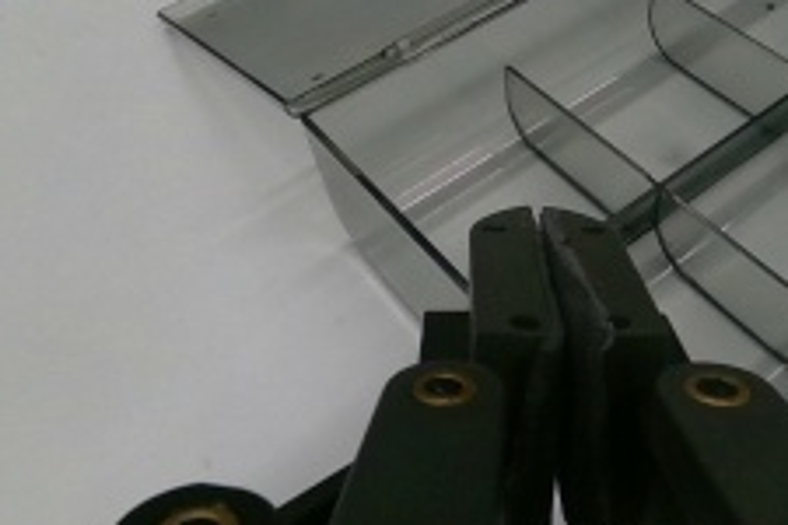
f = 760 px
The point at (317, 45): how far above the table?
0.0 inches
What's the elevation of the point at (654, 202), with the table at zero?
0.8 inches
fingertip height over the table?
2.8 inches
